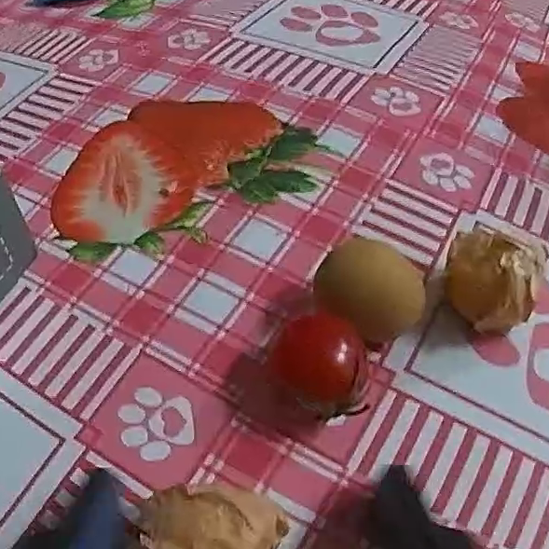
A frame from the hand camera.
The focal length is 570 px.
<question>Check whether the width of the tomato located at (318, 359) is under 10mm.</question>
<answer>No.</answer>
